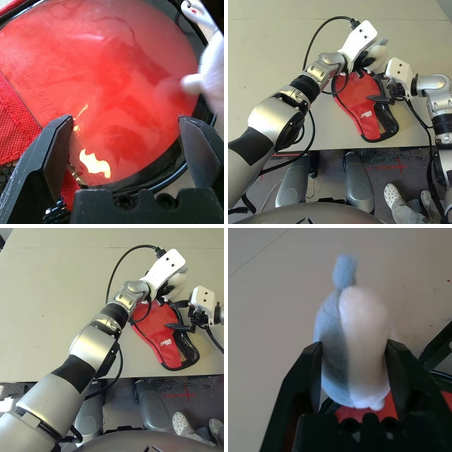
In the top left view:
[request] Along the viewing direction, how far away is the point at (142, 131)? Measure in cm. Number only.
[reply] 12.9
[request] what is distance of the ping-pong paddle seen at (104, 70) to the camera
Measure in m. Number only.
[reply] 0.141
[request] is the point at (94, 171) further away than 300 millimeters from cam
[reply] No
